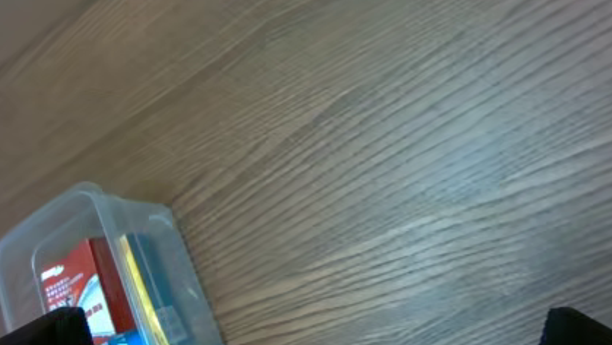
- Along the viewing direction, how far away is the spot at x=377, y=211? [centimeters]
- about 38.5cm
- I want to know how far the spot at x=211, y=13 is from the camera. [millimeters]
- about 471mm
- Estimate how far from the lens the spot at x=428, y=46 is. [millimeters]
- about 381mm
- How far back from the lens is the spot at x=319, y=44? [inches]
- about 16.5in
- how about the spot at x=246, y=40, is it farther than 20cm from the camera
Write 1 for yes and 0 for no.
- 1
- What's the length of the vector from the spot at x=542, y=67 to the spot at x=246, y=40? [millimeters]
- about 260mm
